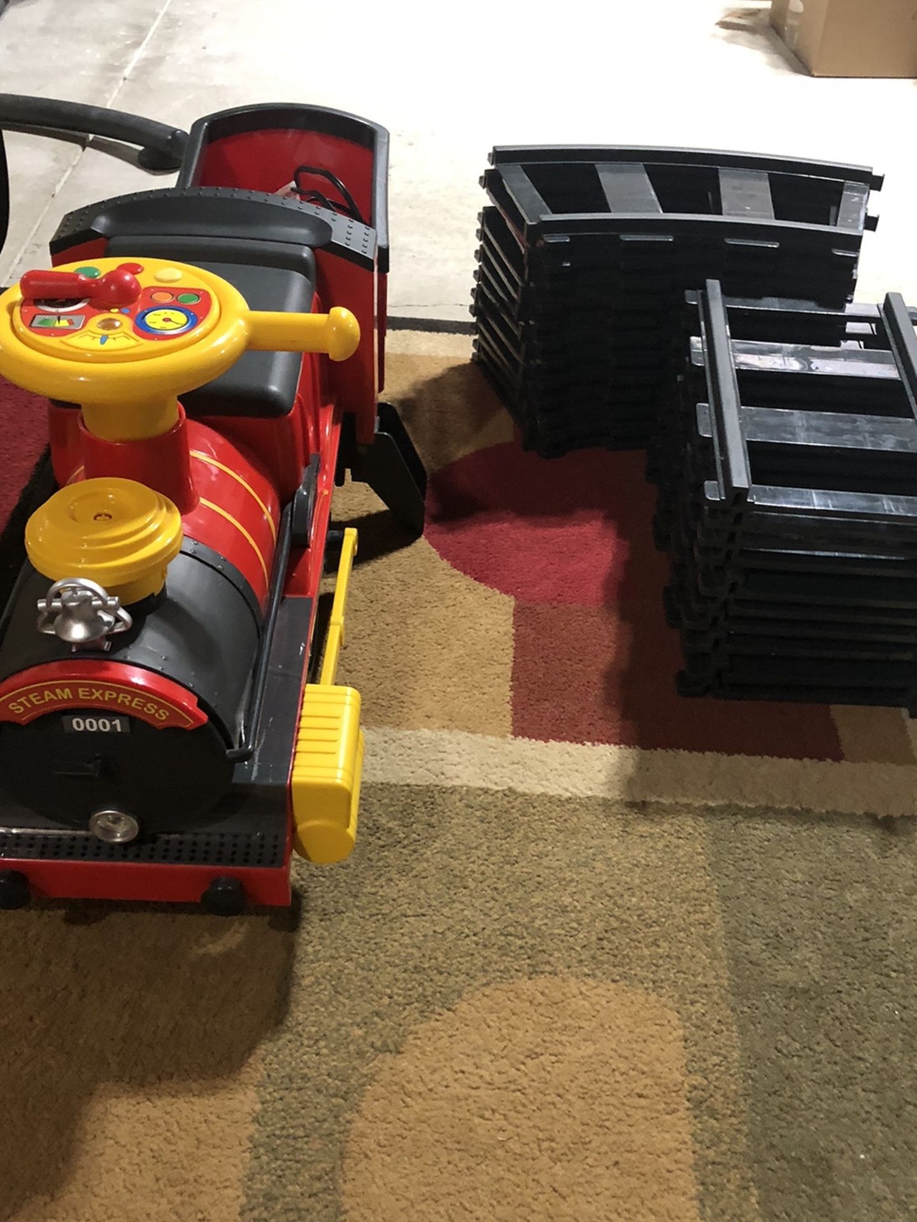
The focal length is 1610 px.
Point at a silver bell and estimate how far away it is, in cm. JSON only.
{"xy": [81, 613], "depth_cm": 112.3}
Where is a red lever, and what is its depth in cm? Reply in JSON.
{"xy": [82, 286], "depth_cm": 114.0}
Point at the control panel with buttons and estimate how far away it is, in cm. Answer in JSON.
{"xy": [114, 308], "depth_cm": 114.3}
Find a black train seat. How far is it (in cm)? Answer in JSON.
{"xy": [241, 260], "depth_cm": 148.8}
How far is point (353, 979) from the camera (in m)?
1.380
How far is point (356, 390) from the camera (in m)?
1.671
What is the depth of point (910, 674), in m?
1.644
